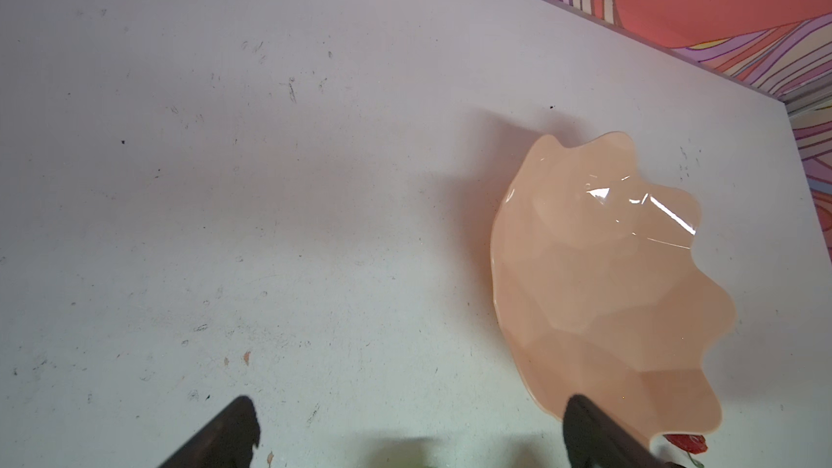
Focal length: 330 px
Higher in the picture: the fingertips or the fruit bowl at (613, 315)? the fruit bowl at (613, 315)
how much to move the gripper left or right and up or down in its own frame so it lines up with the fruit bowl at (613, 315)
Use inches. 8.1 to the right, 5.0 down
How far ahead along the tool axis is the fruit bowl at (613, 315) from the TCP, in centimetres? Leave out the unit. 19.1
